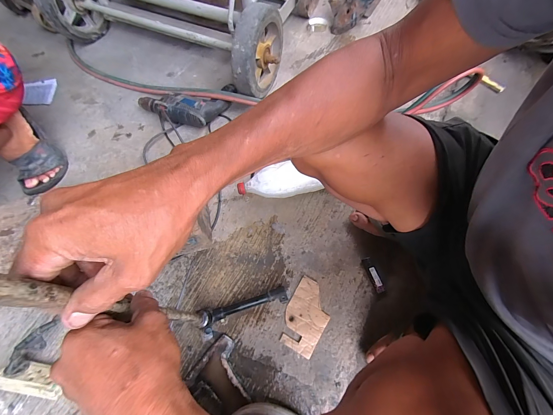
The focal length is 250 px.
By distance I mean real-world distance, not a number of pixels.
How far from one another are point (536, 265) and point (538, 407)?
128 mm

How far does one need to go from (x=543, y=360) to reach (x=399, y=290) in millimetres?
295

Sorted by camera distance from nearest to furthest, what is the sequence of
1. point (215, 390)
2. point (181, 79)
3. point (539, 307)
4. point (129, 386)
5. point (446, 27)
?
point (129, 386)
point (446, 27)
point (539, 307)
point (215, 390)
point (181, 79)

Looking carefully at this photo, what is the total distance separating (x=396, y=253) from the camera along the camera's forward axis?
59.4 cm

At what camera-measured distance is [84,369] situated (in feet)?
0.578

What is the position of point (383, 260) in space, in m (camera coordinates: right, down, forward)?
(0.254, 0.126, 0.592)

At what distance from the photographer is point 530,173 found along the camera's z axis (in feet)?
0.713

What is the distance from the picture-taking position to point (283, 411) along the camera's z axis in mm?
463

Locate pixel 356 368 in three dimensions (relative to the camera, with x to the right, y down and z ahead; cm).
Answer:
(16.6, 33.3, 51.3)

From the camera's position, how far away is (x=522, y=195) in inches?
8.99

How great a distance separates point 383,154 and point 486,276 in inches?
7.17

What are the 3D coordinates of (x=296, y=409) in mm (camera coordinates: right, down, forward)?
(39, 395, 486)

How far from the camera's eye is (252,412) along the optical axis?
462mm

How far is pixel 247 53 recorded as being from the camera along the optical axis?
635mm

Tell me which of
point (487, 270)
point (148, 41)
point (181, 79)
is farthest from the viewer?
point (148, 41)

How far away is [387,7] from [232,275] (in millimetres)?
1221

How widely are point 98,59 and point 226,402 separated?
46.13 inches

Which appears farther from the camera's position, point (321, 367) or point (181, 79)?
point (181, 79)

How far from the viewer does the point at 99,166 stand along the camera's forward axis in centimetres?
74.4

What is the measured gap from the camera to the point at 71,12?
2.904 ft

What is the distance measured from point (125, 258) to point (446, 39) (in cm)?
28.9

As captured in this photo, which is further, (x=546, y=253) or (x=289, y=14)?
(x=289, y=14)

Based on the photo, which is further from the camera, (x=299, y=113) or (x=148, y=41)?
(x=148, y=41)
